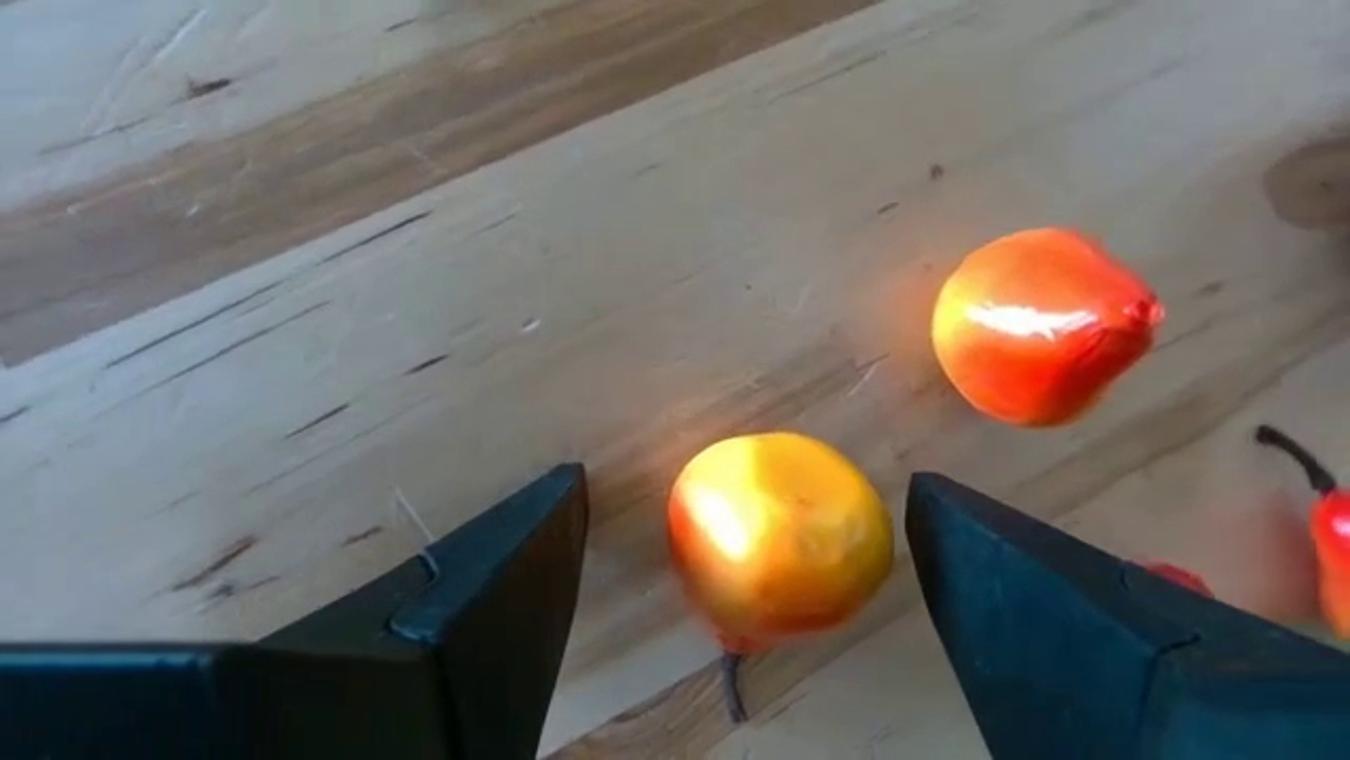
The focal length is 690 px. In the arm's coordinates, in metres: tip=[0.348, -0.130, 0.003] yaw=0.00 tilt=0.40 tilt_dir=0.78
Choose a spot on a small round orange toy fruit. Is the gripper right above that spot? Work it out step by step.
Small round orange toy fruit: pixel (1047, 317)
Spot straight below the gripper: (742, 504)
Gap right in the picture ≈ 0.030 m
Gap up in the picture ≈ 0.029 m
Picture right, in the arm's axes = (cos(yaw), sin(yaw)) = (cos(0.00), sin(0.00)) = (1.000, 0.000)
Picture up, in the arm's axes = (-sin(yaw), cos(yaw)) = (0.000, 1.000)
Move = gap right * picture right + gap up * picture up = 0.030 * (1.000, 0.000) + 0.029 * (0.000, 1.000) = (0.030, 0.029) m
Target = tip + move = (0.348, -0.130) + (0.030, 0.029) = (0.378, -0.101) m
Distance to move = sqrt(0.030^2 + 0.029^2) = 0.042 m
Lined up (within 0.02 m)? 0.042 >= 0.02, so no
